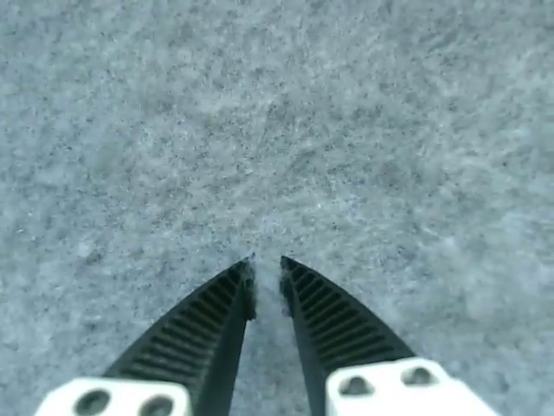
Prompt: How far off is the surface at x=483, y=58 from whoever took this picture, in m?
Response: 0.123 meters

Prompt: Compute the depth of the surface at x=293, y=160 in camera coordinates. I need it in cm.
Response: 13.4 centimeters

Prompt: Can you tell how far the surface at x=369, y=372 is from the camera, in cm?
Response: 7.7 centimeters

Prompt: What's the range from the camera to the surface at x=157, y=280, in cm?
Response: 14.2 centimeters

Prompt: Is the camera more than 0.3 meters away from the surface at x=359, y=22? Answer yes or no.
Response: No

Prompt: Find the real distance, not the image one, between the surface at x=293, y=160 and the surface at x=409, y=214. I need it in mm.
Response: 42 millimeters

